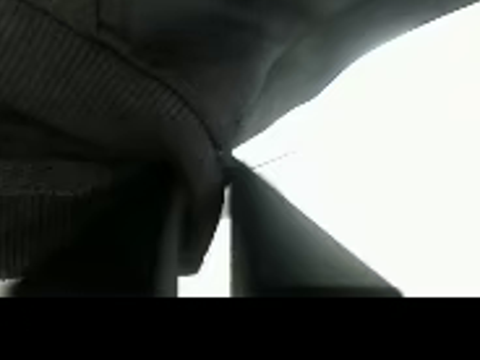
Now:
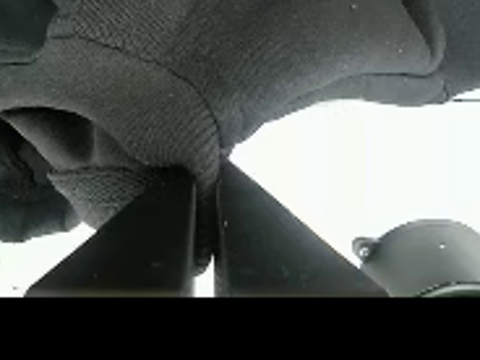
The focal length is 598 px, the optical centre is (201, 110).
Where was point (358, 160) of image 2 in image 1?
out of view
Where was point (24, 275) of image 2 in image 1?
out of view
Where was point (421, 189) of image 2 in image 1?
out of view
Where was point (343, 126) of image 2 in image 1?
out of view
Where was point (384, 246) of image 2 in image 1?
out of view
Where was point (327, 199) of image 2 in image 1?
out of view
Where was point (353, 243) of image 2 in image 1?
out of view
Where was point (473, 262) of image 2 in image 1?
out of view
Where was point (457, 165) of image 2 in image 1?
out of view
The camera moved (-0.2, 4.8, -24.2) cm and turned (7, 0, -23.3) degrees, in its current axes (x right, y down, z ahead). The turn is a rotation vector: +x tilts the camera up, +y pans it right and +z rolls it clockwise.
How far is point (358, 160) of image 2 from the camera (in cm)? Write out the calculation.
Same point in image 1: out of view, so can't triangulate
Depth: about 42.2 cm
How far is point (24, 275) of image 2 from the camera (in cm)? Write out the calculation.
Same point in image 1: out of view, so can't triangulate
Depth: about 46.4 cm
